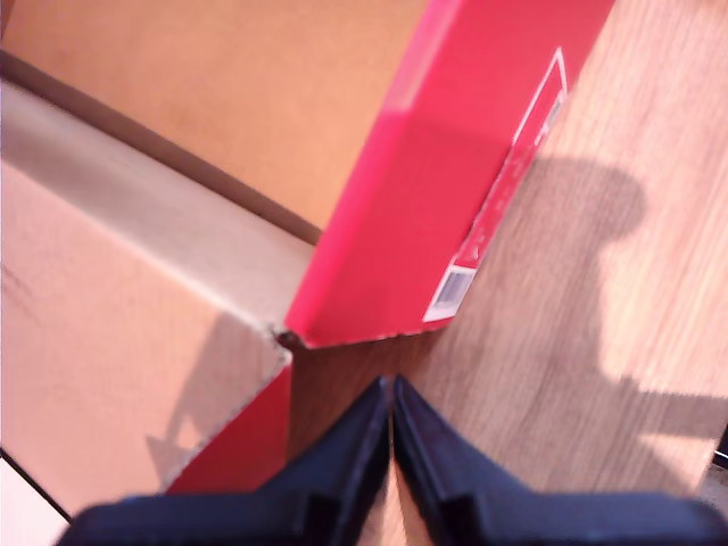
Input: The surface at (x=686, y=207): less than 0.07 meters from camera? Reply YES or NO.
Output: NO
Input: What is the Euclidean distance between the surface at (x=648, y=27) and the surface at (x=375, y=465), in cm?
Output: 17.8 centimeters
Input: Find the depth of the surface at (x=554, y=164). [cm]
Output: 19.2 centimeters
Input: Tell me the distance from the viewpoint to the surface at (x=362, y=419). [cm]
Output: 10.5 centimeters
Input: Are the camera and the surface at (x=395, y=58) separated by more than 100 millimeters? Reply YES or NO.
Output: YES
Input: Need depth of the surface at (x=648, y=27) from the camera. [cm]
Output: 18.3 centimeters
